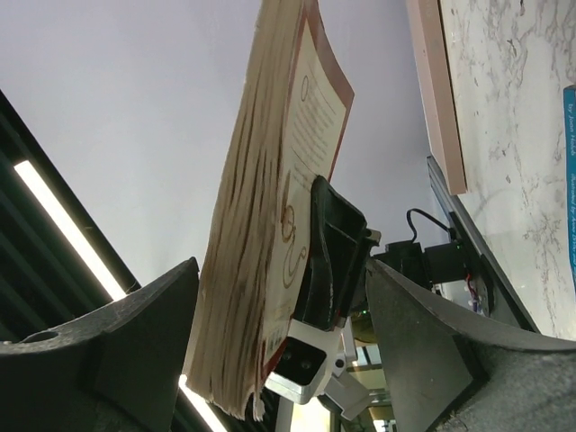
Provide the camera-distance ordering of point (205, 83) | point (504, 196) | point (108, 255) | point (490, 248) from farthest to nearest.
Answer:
point (108, 255) > point (205, 83) > point (490, 248) > point (504, 196)

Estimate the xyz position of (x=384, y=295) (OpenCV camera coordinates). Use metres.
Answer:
(0.033, 0.026, 0.117)

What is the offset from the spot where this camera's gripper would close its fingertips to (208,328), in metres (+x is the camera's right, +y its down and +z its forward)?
(-0.032, 0.028, 0.004)

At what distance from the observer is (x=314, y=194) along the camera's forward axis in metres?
0.238

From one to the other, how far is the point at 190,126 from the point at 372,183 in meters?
0.457

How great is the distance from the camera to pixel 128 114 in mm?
834

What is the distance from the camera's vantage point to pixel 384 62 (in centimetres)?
71.2

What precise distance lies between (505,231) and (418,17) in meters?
0.282

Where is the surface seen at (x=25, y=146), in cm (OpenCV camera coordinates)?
(-155.5, -42.1, 207.6)

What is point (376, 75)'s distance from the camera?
2.382ft

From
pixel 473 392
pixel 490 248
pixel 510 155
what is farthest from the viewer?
pixel 490 248

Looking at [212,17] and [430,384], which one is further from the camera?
[212,17]

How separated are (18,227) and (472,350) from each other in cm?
249.7

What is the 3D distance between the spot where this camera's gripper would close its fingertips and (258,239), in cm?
1.7

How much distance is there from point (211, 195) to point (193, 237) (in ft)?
0.507

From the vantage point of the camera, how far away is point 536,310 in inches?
13.15

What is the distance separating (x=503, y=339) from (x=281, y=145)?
123mm

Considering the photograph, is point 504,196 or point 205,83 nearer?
point 504,196

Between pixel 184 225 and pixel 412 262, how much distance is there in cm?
65.1

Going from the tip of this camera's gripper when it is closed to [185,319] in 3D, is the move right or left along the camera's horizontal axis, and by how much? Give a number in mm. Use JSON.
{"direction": "left", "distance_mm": 34}

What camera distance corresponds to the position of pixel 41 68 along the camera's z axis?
31.48 inches

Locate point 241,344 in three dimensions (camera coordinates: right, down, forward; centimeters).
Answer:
(-1.9, 5.6, 15.3)

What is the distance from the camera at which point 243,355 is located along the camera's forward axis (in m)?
0.153

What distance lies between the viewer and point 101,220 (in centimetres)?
101.2

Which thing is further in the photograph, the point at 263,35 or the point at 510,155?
the point at 510,155

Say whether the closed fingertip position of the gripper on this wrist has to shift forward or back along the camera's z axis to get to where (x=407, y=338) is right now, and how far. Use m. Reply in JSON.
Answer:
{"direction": "back", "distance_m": 0.053}

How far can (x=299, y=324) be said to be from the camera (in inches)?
11.91
